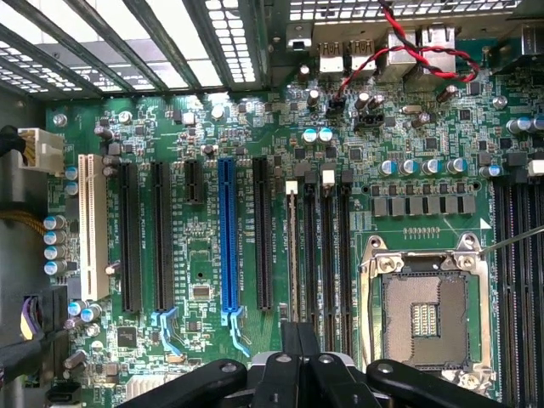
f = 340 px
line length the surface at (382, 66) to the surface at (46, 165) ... 7.9 inches
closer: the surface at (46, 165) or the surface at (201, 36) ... the surface at (201, 36)
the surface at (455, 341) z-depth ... 7.8 inches
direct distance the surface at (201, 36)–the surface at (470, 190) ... 6.8 inches
